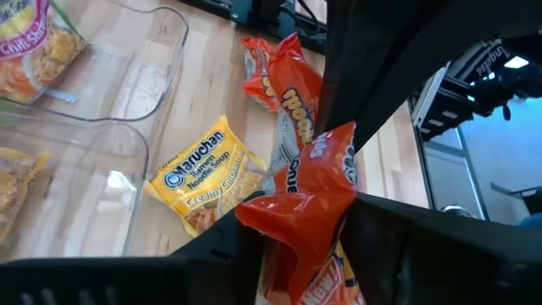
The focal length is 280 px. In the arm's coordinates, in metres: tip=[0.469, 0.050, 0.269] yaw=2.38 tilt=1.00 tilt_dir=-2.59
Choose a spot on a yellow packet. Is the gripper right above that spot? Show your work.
Yellow packet: pixel (204, 181)
Where the gripper would land: (299, 202)
Gap right in the image ≈ -0.020 m
Gap up in the image ≈ 0.112 m
Image right, in the arm's axes = (cos(yaw), sin(yaw)) = (cos(2.38), sin(2.38)) = (-0.724, 0.690)
Image up, in the arm's axes = (-sin(yaw), cos(yaw)) = (-0.690, -0.724)
Move = gap right · image right + gap up · image up = -0.020 · (-0.724, 0.690) + 0.112 · (-0.690, -0.724) = (-0.063, -0.095) m
New position = tip + move = (0.469, 0.050) + (-0.063, -0.095) = (0.406, -0.045) m
Distance to move = √((-0.063)² + (-0.095)²) = 0.114 m
Lined up (within 0.02 m)? 0.114 ≥ 0.02, so no
